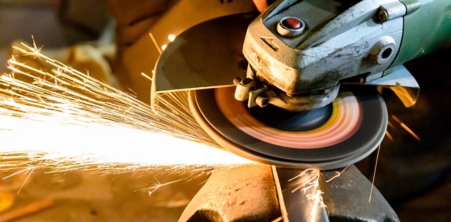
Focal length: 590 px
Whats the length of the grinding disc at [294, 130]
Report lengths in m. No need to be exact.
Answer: 0.12 meters.
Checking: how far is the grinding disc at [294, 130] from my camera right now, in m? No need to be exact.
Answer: 0.38 meters.
